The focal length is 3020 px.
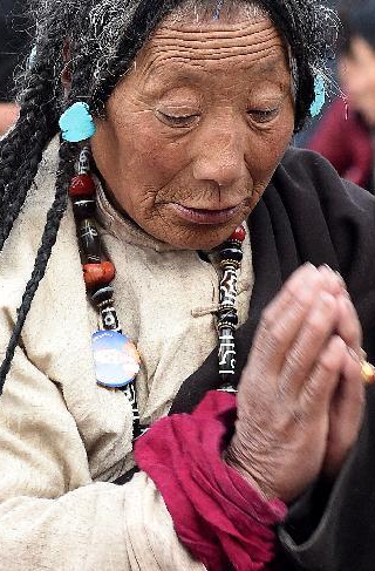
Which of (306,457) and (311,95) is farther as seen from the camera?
(311,95)

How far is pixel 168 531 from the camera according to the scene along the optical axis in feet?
12.2

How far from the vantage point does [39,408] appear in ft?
13.6

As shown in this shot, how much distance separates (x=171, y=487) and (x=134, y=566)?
112 millimetres

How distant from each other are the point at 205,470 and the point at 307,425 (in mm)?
148

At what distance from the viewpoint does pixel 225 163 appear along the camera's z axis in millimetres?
4200

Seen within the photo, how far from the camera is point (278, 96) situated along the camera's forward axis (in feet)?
14.1

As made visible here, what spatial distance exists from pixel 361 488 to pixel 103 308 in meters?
0.69

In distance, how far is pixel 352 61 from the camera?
1094 cm

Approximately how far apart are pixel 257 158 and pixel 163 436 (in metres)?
0.56

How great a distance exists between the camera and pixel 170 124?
13.8ft

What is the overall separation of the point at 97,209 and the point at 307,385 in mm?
967

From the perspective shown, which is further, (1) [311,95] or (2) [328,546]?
(1) [311,95]

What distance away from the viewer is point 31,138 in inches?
180

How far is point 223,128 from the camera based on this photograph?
4202 mm

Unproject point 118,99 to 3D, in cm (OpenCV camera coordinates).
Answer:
(-10, -27, 431)

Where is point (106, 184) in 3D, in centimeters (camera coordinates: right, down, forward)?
(-12, -15, 459)

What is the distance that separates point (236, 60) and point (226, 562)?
769 millimetres

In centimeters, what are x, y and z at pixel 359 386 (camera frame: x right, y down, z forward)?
(22, 13, 383)

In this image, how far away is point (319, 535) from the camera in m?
3.80
